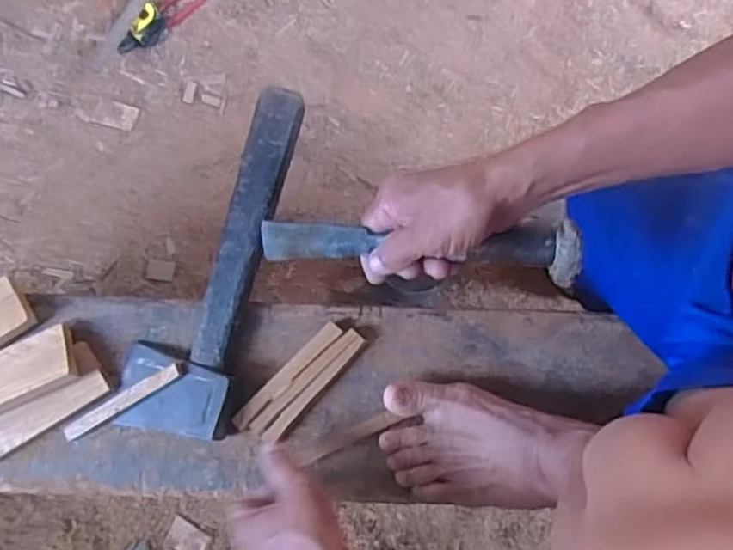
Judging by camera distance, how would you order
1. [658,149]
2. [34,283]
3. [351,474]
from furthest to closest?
1. [34,283]
2. [351,474]
3. [658,149]

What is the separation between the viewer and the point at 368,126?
127.7 cm

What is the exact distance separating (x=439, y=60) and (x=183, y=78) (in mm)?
492

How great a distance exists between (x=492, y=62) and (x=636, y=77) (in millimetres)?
282

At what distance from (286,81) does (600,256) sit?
2.690 ft

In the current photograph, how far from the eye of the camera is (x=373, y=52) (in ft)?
4.230

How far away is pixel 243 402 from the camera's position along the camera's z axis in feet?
2.016

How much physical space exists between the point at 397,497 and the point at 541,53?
3.216ft

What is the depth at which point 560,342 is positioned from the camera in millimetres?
614

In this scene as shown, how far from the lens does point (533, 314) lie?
2.049 ft

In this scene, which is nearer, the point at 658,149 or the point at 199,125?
the point at 658,149

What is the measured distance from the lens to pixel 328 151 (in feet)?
4.165

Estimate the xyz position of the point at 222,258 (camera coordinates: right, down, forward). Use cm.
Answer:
(-13.0, -1.5, 60.7)

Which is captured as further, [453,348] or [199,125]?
[199,125]

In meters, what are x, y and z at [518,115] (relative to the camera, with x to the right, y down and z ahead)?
(0.291, -0.305, 1.282)

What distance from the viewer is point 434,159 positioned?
4.178 feet

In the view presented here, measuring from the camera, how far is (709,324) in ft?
1.485

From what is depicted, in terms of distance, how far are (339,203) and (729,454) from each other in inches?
42.03

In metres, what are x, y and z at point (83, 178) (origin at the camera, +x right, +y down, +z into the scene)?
(-0.533, -0.182, 1.260)

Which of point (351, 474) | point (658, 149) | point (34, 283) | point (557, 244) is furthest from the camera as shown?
point (34, 283)

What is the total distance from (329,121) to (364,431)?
803 millimetres

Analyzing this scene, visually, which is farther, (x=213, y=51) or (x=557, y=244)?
(x=213, y=51)

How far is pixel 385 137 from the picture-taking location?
1.277m
